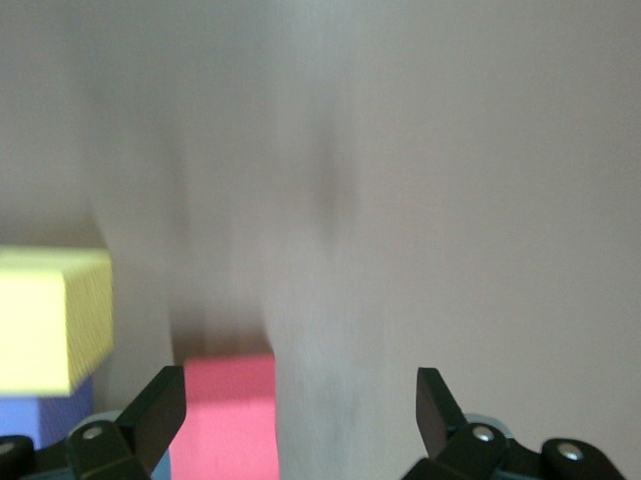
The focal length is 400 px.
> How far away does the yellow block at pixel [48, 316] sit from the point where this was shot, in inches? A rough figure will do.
~7 inches
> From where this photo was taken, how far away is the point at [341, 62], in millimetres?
~249 millimetres
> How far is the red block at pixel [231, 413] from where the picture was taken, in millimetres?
~201 millimetres
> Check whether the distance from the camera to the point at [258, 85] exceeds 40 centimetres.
No
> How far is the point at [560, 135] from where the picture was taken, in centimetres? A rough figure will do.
~27 centimetres
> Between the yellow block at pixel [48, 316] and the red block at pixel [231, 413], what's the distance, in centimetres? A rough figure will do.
~10 centimetres
